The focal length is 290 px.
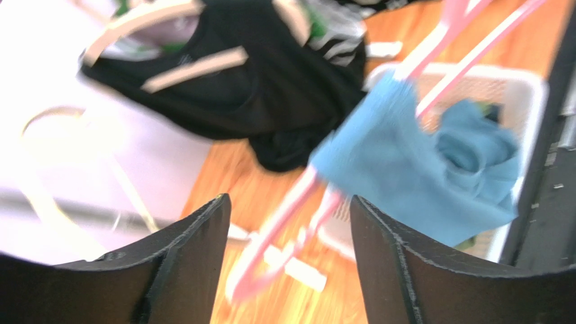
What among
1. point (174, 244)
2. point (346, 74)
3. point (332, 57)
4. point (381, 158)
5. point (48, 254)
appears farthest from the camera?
point (48, 254)

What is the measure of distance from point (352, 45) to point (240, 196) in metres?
0.47

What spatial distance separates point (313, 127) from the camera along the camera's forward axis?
60.3 cm

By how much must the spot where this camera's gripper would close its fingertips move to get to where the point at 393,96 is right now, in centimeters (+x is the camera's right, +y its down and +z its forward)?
(5.4, -5.5, 0.4)

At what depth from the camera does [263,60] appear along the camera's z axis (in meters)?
0.34

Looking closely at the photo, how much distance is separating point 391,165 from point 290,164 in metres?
0.45

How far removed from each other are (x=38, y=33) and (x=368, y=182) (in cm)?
62.4

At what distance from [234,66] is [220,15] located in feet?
0.36

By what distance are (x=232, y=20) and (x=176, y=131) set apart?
1.776ft

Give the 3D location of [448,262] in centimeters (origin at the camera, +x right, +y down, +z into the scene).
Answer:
(3.6, 2.3, 6.7)

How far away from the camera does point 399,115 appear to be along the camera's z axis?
0.16 metres

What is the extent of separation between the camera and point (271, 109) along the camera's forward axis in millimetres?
487

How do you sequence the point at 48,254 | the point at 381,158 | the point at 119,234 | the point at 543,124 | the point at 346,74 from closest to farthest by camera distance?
the point at 381,158
the point at 346,74
the point at 543,124
the point at 48,254
the point at 119,234

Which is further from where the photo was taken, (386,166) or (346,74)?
(346,74)

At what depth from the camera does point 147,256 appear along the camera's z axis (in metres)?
0.07

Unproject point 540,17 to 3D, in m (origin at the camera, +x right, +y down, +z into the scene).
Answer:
(0.454, -0.270, 0.530)

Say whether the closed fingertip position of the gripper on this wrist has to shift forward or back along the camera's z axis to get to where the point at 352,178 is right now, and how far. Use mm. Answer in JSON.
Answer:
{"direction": "forward", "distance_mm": 29}

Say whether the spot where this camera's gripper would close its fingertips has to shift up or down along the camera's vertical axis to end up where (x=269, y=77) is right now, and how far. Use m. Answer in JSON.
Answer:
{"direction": "up", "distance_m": 0.133}

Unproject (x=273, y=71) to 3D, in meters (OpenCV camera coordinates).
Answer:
(-0.023, -0.116, 0.362)

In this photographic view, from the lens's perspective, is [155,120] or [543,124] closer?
[543,124]

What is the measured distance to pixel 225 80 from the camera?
0.42 metres

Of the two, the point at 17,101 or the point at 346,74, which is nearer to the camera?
the point at 346,74

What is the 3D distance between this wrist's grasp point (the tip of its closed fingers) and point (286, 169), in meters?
0.50

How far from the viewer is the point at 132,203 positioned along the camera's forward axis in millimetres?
718

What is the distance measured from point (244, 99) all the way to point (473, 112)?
0.38 meters

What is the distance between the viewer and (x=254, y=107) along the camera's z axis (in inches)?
18.57

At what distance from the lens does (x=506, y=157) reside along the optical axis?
40.5cm
